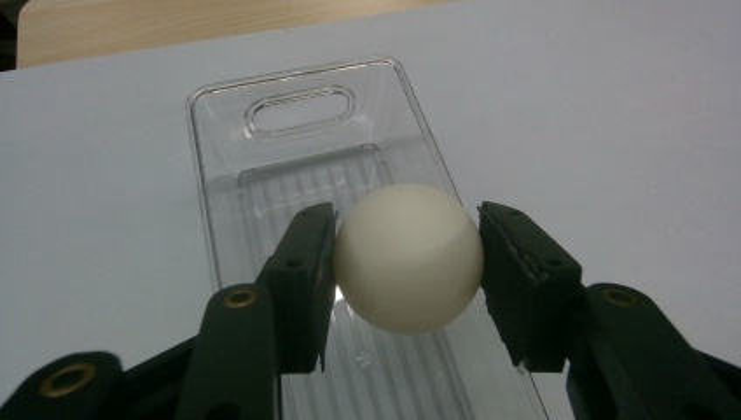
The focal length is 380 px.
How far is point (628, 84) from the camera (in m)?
0.282
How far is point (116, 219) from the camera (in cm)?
21.9
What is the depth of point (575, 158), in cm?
25.5
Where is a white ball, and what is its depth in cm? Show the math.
Position in the image: (408, 245)
Edge pixels: (408, 184), (408, 333)
Size in the image = 333 - 184 = 149 px
True size: about 3.7 cm
Depth = focal length * true size / size in the image = 380 * 3.7 / 149 = 9.4 cm
